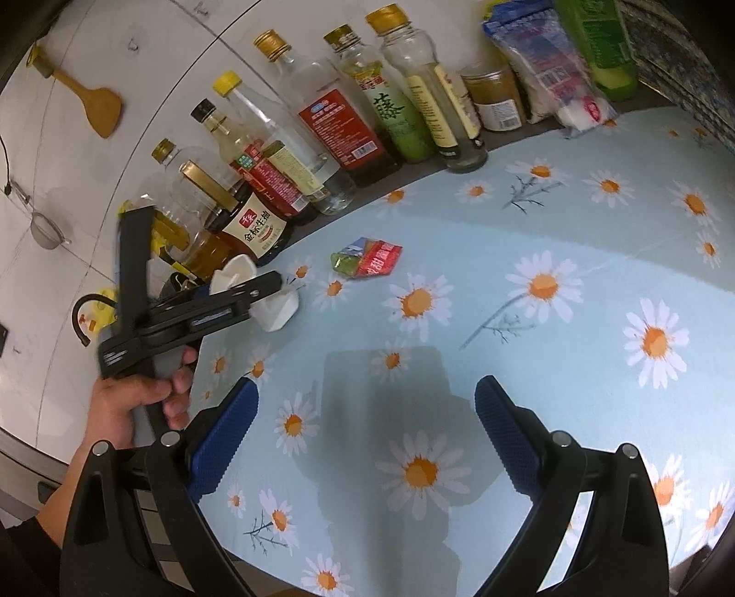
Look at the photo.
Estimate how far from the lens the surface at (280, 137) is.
~27.9 centimeters.
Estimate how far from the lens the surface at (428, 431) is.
~17.8 centimeters.
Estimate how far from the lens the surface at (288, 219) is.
~41.4 centimeters.
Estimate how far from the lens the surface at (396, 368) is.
~21.6 centimeters.
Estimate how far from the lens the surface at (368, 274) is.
~26.7 centimeters.
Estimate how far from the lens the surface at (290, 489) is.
~21.1 centimeters.
